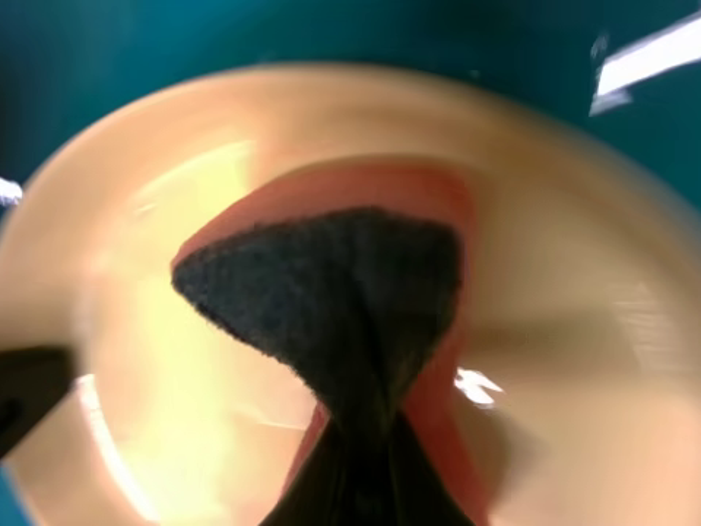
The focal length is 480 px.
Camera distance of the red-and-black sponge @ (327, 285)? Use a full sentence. As far as I can tell, the red-and-black sponge @ (327, 285) is 7.7 cm from the camera.
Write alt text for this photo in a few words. Close-up of a sponge over a plate
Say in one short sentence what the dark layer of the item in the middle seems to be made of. It seems to be made of a rough, fibrous scouring material.
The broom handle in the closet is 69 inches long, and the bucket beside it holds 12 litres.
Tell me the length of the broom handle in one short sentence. The broom handle is 69 inches long.
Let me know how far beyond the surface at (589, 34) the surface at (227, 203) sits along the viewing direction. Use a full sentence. The distance from the camera to the surface at (227, 203) exceeds that to the surface at (589, 34) by 3.1 cm.
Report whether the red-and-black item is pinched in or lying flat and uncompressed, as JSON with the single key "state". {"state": "pinched in"}
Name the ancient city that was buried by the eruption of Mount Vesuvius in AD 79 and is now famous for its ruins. Pompeii
